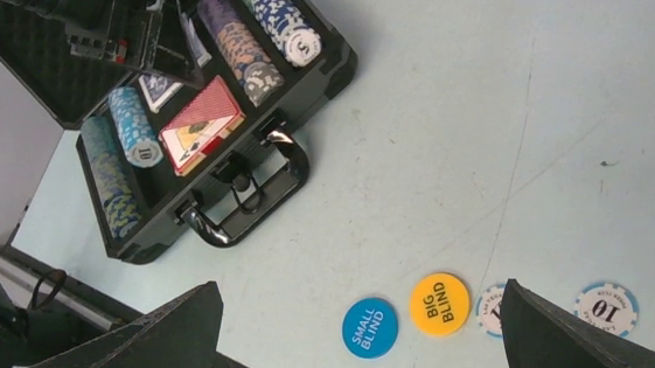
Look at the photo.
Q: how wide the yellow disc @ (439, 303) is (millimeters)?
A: 49
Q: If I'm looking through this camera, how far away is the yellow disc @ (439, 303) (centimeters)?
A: 40.1
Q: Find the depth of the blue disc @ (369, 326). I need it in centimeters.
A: 42.2
